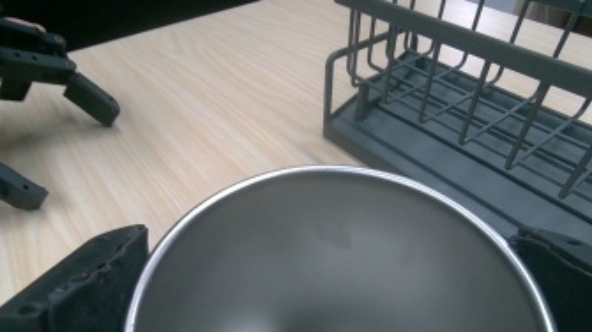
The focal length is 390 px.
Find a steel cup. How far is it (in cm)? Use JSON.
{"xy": [341, 299], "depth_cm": 9.8}
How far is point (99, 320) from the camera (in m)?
0.065
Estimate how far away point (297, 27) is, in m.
0.438
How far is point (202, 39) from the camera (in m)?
0.421
